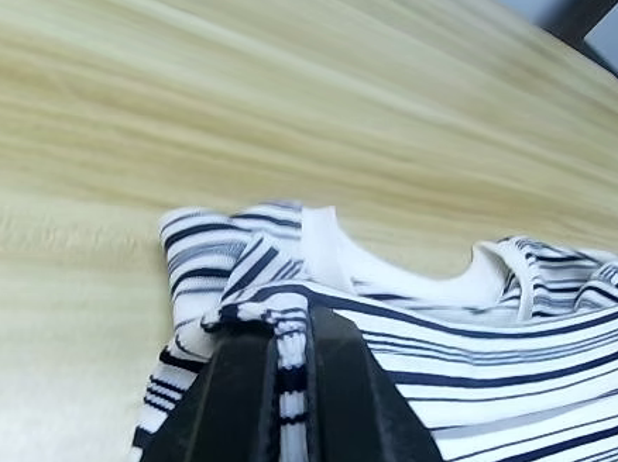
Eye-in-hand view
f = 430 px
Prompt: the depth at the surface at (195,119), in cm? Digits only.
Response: 21.1

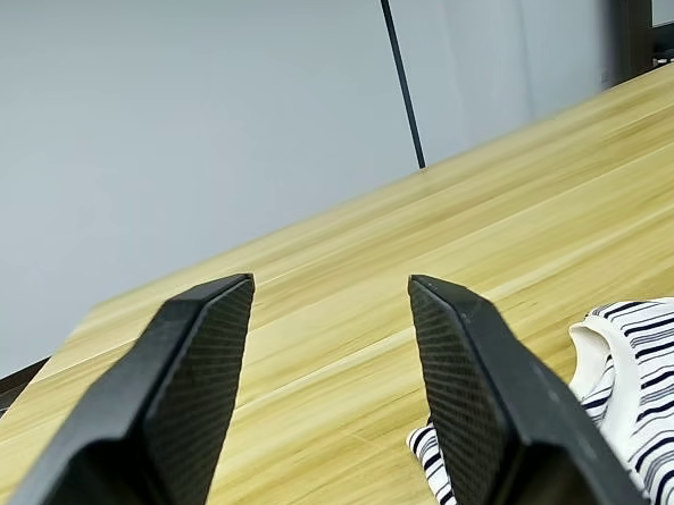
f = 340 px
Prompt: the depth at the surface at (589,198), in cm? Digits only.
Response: 47.4

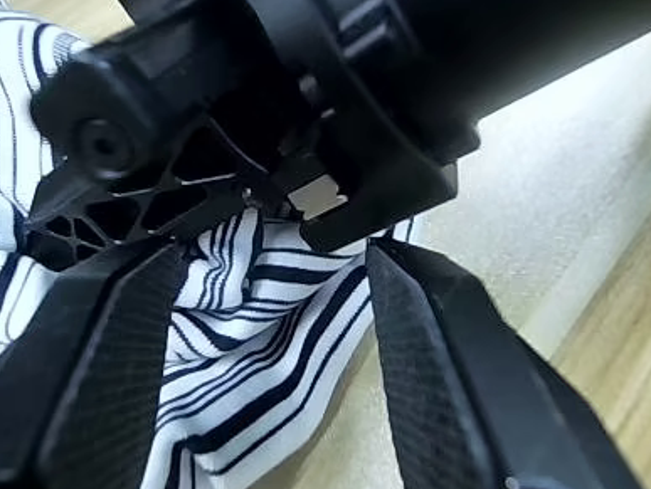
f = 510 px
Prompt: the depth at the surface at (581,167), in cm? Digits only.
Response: 18.3

